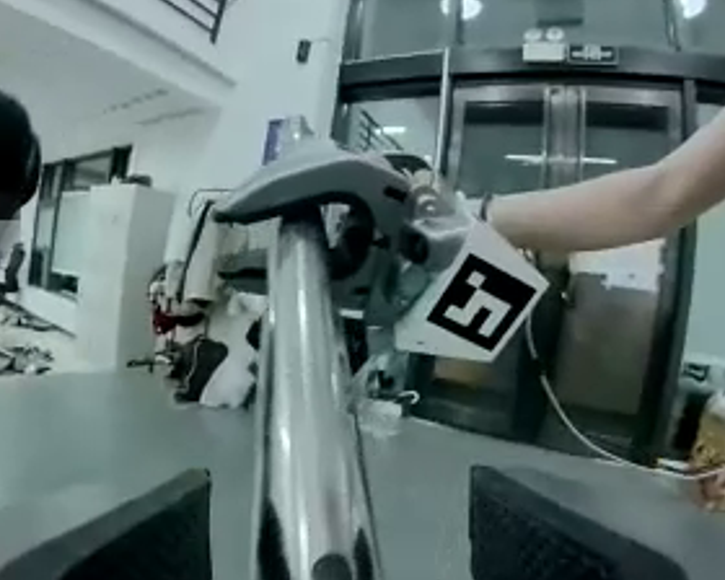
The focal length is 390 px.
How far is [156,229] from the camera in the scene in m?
3.424

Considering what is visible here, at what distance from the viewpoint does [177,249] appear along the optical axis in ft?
9.746

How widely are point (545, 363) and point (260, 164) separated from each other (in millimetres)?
2693

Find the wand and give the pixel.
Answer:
(301, 379)

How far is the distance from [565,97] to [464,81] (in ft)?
2.491

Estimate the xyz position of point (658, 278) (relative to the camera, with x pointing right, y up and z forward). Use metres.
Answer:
(1.931, 0.070, 2.228)

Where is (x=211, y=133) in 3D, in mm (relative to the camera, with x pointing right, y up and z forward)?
(-1428, 1488, 3413)

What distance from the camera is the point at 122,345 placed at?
10.700 ft

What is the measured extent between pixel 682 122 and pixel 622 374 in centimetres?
174.5

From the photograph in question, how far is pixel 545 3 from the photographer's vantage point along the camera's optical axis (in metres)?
2.600

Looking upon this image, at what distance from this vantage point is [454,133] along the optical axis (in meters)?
2.797

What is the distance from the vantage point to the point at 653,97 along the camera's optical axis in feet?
7.202

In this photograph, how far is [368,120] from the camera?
321.0 cm

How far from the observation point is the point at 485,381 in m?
2.696

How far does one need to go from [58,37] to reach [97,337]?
266.8 cm

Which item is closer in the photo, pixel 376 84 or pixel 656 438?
pixel 656 438

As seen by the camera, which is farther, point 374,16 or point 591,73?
point 374,16
